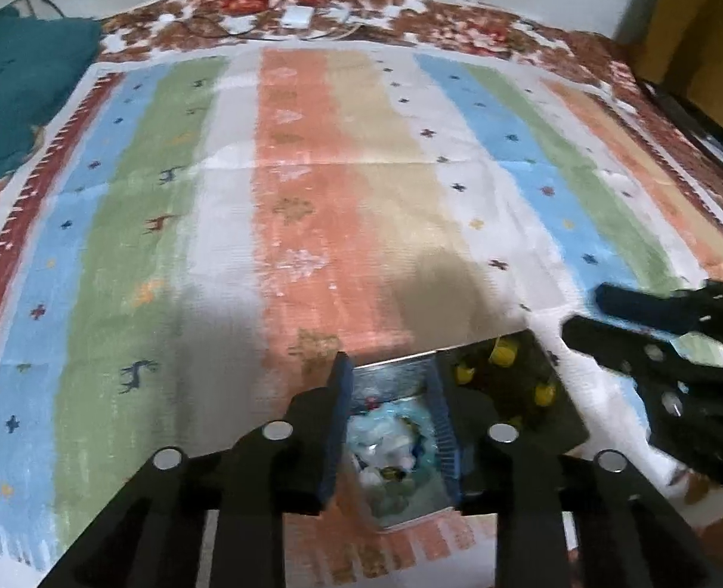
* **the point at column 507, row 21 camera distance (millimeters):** 834
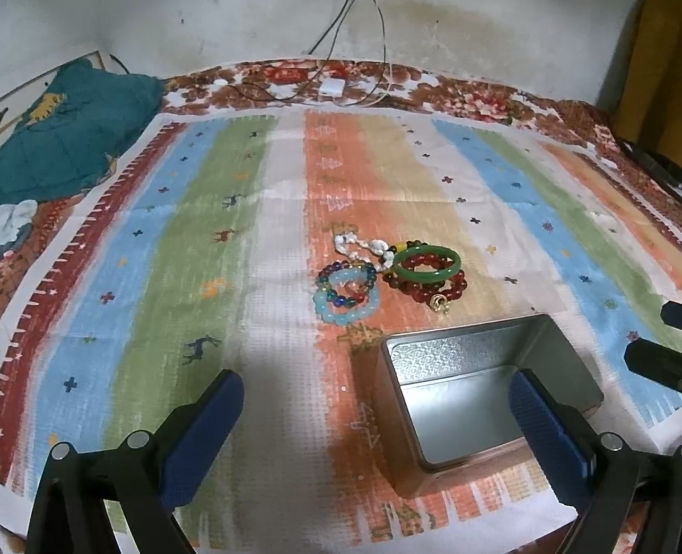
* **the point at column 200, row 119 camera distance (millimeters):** 695
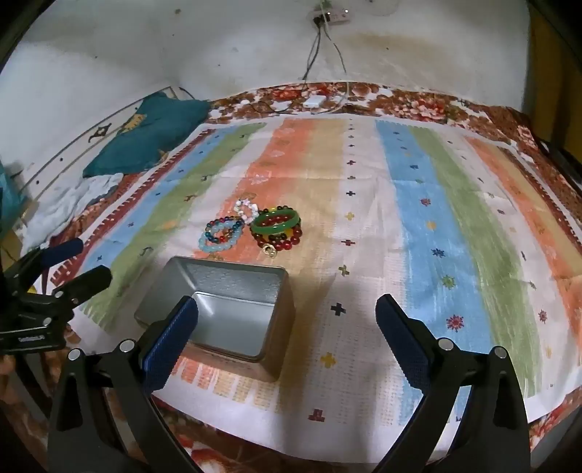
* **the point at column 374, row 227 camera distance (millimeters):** 319
